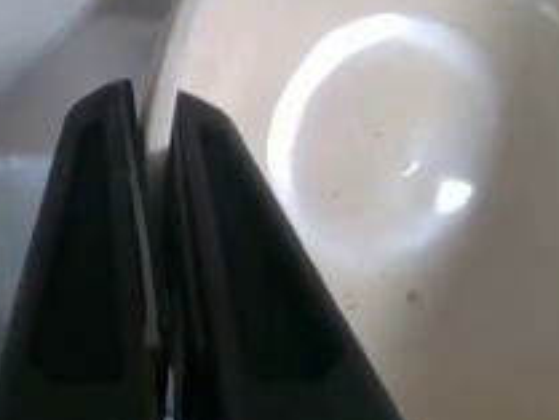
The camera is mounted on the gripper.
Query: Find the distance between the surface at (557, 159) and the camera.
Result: 189 mm.
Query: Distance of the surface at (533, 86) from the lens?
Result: 185 mm.
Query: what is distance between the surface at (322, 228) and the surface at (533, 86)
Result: 50 mm.
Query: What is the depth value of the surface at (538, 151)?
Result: 189 mm.
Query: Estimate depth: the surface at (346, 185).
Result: 180 mm.
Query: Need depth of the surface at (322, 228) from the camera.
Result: 179 mm.
